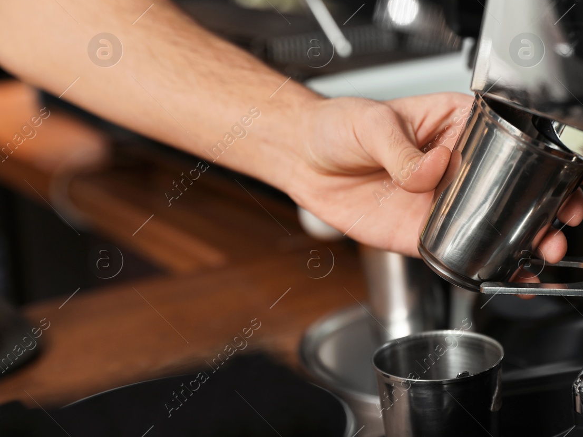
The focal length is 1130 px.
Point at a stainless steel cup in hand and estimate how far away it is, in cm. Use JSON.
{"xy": [496, 196], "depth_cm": 54.6}
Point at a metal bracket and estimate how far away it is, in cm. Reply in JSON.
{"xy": [569, 289], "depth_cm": 55.3}
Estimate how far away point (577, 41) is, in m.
0.521
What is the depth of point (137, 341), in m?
0.777
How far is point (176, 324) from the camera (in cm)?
80.2
